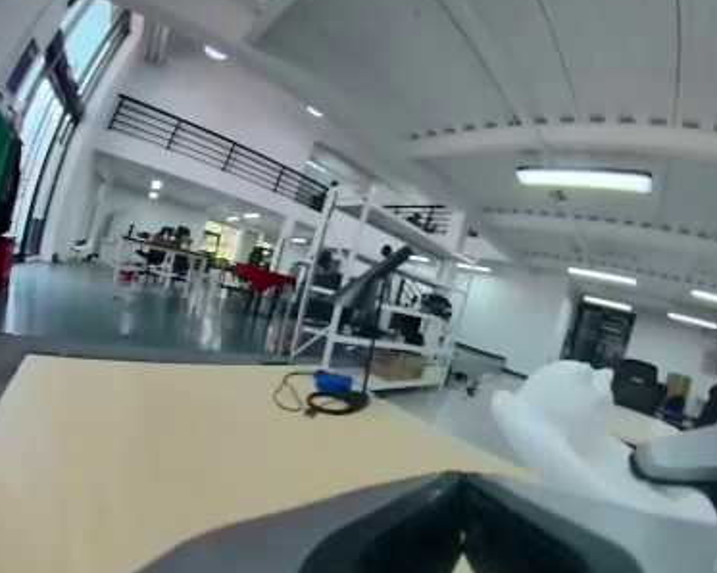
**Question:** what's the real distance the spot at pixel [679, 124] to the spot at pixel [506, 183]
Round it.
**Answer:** 1.9 metres.

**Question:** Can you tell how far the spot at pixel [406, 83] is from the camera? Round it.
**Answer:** 2.0 metres.

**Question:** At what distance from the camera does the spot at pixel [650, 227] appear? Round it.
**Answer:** 2.1 metres.

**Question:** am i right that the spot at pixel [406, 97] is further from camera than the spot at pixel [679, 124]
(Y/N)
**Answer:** Y.

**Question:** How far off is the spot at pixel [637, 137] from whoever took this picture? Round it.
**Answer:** 1.2 metres.

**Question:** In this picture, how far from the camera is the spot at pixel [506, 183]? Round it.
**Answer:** 2.9 metres.

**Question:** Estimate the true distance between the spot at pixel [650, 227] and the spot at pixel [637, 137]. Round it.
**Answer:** 1.7 metres.

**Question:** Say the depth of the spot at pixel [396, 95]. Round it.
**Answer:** 2.2 metres.

